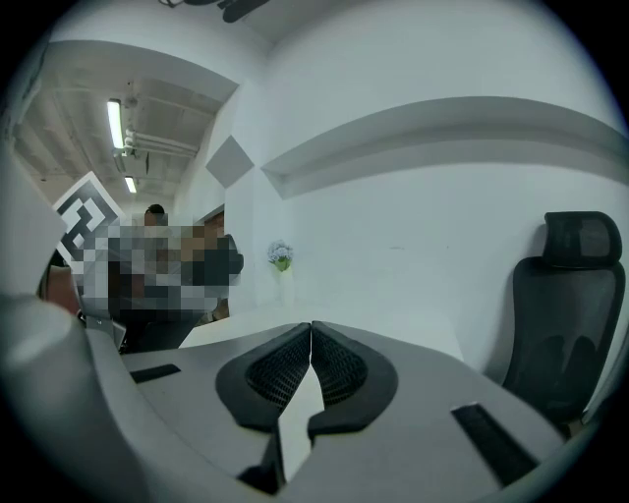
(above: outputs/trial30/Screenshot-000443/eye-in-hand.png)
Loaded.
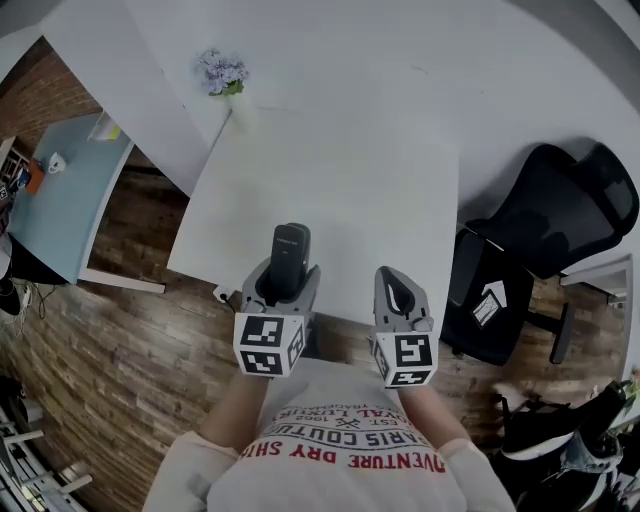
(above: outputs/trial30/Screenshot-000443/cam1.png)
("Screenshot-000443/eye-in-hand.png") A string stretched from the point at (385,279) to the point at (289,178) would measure 27.6 inches.
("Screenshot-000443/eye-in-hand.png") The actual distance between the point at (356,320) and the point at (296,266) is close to 15.5 inches.
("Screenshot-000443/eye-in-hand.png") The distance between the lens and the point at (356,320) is 20.8 inches.
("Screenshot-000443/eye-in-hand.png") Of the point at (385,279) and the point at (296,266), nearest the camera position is the point at (385,279).
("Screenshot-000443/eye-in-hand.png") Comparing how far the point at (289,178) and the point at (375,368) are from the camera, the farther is the point at (289,178).
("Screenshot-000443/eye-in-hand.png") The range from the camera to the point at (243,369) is 2.1 inches.
